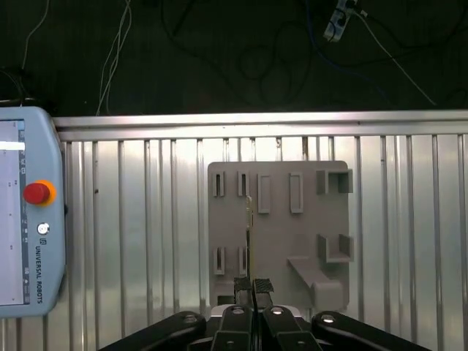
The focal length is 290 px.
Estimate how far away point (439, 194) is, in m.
0.44
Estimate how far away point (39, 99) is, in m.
1.28
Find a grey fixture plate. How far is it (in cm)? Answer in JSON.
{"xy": [293, 241], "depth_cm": 42.8}
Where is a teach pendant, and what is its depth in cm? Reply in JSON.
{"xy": [25, 219], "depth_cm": 40.5}
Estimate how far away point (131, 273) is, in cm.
43.5
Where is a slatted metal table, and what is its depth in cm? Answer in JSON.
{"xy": [409, 241], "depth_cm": 43.6}
